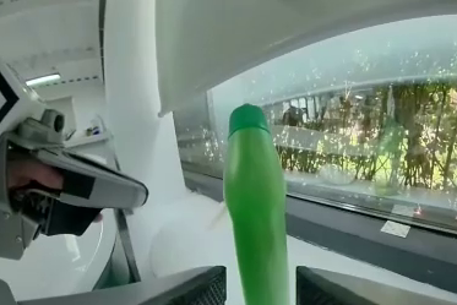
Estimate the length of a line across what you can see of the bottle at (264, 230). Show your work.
Physical span ≈ 3.1 cm
Edges: (233, 232), (286, 229)
Span in pixels = √((286 - 233)² + (232 - 229)²) = 53 px
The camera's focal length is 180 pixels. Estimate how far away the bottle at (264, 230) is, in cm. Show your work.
Distance from the camera = focal length · physical span / span in pixels = 180 · 3.1 / 53 = 10.5 cm
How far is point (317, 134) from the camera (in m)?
0.39
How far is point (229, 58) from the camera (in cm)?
24.3
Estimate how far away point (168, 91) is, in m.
0.48
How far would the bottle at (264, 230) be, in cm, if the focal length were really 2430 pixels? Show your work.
Distance from the camera = focal length · physical span / span in pixels = 2430 · 3.1 / 53 = 142.1 cm
